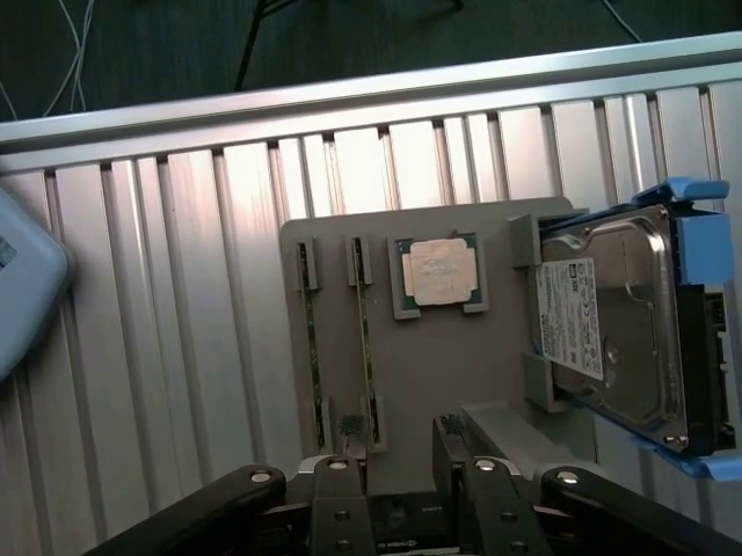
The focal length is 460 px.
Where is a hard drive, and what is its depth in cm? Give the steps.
Pixel: (630, 321)
Opposite edges: (632, 202), (636, 434)
Size in the image = sqrt((636 - 632)^2 + (434 - 202)^2) = 232 px
True size ≈ 10.3 cm
Distance from the camera = focal length * true size / size in the image = 460 * 10.3 / 232 = 20.4 cm
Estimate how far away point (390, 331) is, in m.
0.318
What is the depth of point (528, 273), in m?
0.312
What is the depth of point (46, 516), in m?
0.320
